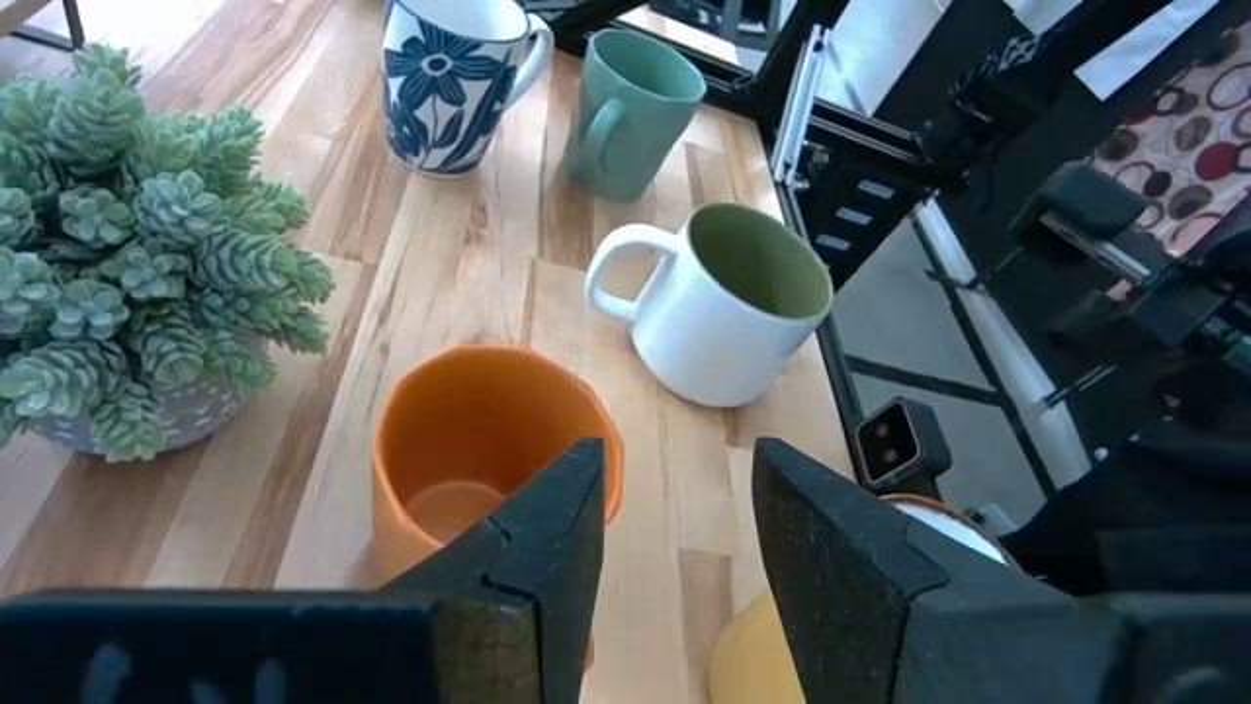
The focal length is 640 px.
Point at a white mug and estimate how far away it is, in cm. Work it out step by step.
Pixel: (732, 304)
Edge pixels: (625, 226), (788, 357)
Size in pixels = sqrt((788 - 625)^2 + (357 - 226)^2) = 209 px
Actual size ≈ 11.9 cm
Distance = focal length * actual size / size in pixels = 640 * 11.9 / 209 = 36.4 cm
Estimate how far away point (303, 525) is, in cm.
27.0
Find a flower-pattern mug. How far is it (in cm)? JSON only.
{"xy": [466, 47], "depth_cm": 36.6}
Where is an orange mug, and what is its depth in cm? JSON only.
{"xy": [489, 409], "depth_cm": 26.5}
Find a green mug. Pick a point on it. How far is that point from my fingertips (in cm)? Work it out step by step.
Where the fingertips would meet: pixel (688, 468), depth ≈ 11.0 cm
Green mug: pixel (640, 96), depth ≈ 42.6 cm
Forward = object depth - fingertip depth = 42.6 - 11.0 = 31.6 cm
Right of the fingertips ≈ -0.3 cm
Down from the fingertips ≈ -19.5 cm
Distance = sqrt(forward^2 + right^2 + down^2) = sqrt(31.6^2 + (-0.3)^2 + (-19.5)^2) = 37.1 cm
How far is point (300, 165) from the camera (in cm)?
39.9
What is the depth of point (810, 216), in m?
0.790
